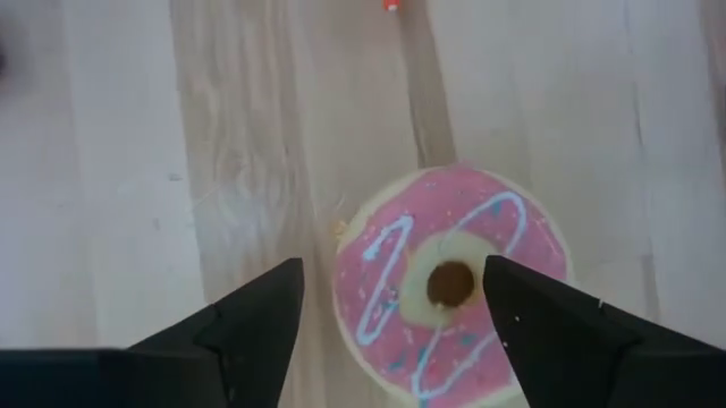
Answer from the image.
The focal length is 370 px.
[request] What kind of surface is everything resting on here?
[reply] A light wood-plank surface
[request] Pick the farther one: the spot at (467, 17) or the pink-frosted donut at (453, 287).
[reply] spot at (467, 17)
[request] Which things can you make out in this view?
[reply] A pink-frosted donut, black gripper fingers, and a small red-orange tip at the top edge
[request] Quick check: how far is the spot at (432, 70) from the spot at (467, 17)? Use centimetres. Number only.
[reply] 2.6
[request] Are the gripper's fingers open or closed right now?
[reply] The gripper's fingers are open, with a gap between them.
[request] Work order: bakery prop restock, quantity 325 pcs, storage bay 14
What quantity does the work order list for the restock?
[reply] 325 pcs
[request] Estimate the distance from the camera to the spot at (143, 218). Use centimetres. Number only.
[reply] 14.4
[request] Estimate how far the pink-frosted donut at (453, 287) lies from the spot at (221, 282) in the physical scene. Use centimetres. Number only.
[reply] 8.8
